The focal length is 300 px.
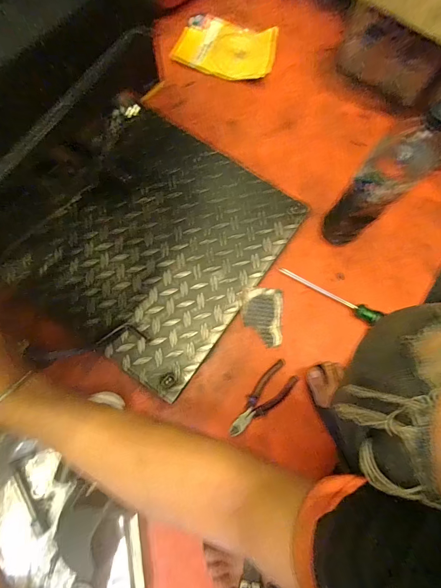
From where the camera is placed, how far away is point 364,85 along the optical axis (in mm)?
781

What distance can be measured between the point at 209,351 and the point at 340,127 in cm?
61.0

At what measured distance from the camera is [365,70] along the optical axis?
75.9cm

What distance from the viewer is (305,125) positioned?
72.3cm

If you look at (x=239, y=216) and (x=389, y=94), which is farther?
(x=389, y=94)

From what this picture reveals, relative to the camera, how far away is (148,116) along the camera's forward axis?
27.83 inches

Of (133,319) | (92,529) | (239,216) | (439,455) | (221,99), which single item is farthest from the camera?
(221,99)

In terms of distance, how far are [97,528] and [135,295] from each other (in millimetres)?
385

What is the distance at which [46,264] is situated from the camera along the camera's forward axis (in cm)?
61.1

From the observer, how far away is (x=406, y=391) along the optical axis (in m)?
0.164

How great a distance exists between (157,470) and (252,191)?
1.881 ft

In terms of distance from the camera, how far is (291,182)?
68.4cm

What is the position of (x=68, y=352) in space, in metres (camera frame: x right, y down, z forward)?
(-0.279, 0.108, 0.552)

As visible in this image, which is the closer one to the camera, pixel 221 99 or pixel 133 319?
pixel 133 319

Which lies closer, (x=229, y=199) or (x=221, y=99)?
(x=229, y=199)

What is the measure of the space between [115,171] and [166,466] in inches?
24.38

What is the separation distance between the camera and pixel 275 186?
686 millimetres

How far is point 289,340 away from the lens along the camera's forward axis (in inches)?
23.19

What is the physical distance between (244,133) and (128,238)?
0.379m

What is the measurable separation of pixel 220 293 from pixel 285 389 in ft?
0.732

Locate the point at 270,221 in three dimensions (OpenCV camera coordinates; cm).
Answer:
(10.9, -15.8, 64.9)

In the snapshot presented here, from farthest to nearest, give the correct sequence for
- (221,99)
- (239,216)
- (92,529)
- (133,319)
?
1. (221,99)
2. (239,216)
3. (133,319)
4. (92,529)

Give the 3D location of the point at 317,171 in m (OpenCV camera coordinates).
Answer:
(0.221, -0.279, 0.684)
